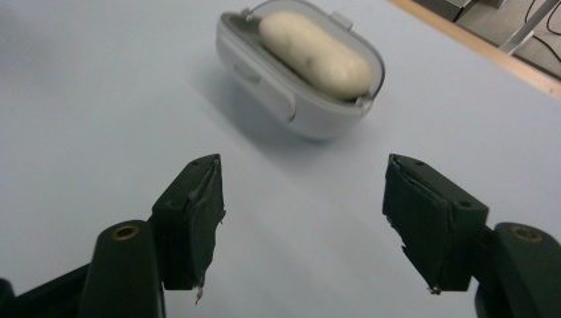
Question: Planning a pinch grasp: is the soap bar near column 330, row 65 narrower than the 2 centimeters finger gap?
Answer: no

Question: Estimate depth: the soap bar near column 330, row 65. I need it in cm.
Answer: 17.7

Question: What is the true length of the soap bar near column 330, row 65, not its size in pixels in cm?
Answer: 8.7

